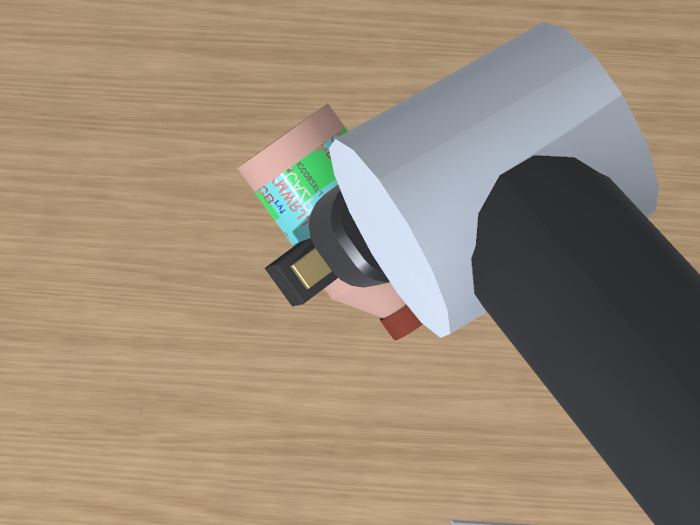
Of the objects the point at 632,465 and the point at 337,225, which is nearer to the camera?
the point at 632,465

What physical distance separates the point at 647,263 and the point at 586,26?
4.788 feet

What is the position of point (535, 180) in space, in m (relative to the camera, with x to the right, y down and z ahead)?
(0.067, -0.030, 0.637)

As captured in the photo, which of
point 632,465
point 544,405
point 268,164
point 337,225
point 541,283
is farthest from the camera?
point 544,405

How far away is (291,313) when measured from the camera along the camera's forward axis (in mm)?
1915

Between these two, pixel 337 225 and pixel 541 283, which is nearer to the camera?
pixel 541 283

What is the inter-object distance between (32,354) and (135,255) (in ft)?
0.51

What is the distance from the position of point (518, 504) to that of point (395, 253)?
1.21 meters

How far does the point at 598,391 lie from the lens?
58.9cm

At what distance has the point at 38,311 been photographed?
1911mm

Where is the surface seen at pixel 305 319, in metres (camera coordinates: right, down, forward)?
(-0.048, 0.062, 1.913)

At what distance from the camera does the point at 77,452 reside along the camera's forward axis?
1863 millimetres

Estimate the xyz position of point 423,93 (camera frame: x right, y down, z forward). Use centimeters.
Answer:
(2.8, -6.5, 67.4)

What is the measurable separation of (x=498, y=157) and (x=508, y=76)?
35mm

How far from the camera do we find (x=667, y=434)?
1.848 ft

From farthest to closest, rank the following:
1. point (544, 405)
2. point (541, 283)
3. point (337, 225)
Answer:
1. point (544, 405)
2. point (337, 225)
3. point (541, 283)

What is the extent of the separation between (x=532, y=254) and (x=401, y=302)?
0.936ft

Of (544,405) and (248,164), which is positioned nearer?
(248,164)

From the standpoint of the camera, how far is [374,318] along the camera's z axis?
1.91 metres

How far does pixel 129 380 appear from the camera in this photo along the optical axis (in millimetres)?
1889

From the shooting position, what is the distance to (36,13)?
2.02 metres

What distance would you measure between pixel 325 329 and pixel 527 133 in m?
1.27

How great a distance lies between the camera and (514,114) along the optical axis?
0.65 meters
